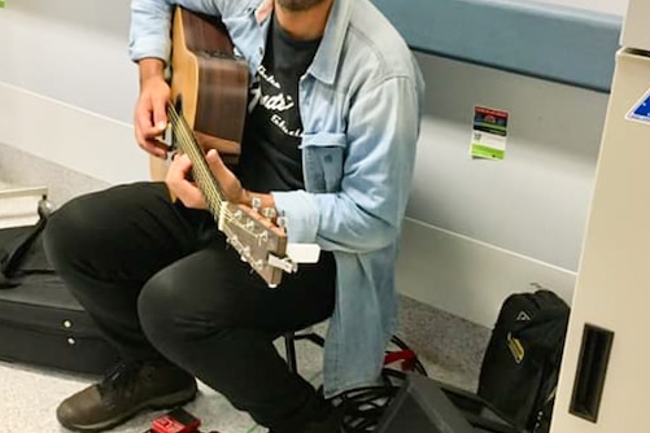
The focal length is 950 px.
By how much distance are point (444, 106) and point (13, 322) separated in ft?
3.46

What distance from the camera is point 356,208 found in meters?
1.68

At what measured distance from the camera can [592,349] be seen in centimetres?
117

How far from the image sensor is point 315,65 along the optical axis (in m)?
1.72

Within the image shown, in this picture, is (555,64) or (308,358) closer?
(555,64)

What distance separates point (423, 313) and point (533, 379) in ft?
1.43

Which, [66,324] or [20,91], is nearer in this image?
[66,324]

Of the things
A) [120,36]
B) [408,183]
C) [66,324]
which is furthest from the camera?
[120,36]

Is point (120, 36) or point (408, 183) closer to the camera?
point (408, 183)

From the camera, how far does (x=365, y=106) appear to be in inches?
66.1

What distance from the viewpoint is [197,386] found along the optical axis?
213 cm

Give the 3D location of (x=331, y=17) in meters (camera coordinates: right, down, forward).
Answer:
(0.01, -0.36, 1.71)

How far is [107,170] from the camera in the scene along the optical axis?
2.66 m

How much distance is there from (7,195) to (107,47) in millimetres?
528

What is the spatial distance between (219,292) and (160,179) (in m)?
0.43

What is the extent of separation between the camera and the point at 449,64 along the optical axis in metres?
1.99

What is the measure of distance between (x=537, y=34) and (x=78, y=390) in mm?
1225

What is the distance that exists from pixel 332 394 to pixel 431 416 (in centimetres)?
32

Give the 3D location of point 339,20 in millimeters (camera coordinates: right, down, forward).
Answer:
(25, -352, 1704)

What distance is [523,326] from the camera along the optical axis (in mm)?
1871

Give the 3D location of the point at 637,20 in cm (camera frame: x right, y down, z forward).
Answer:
(32, -20, 101)

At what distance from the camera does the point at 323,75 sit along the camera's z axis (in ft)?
5.63

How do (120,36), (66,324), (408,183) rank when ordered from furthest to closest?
(120,36), (66,324), (408,183)
